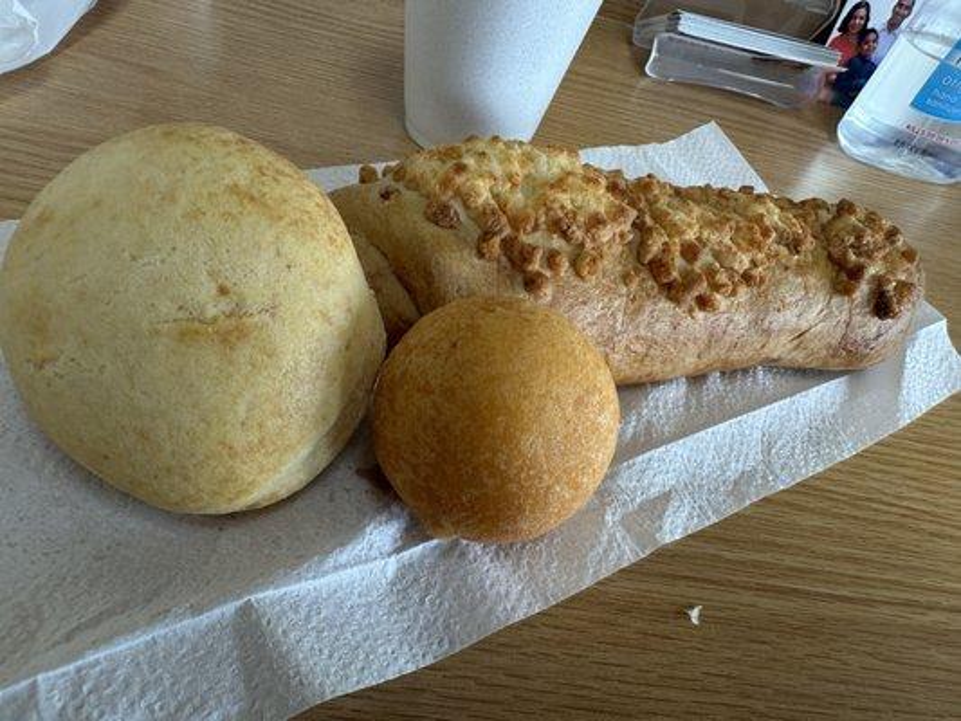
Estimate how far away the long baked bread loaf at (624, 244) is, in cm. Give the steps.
Edge pixels: (331, 200), (916, 304)
Physical span ≈ 16.4 cm
Span in pixels = sqrt((916 - 331)^2 + (304 - 200)^2) = 594 px
Focal length ≈ 740 px
Distance from the camera = focal length * physical span / span in pixels = 740 * 16.4 / 594 = 20.4 cm
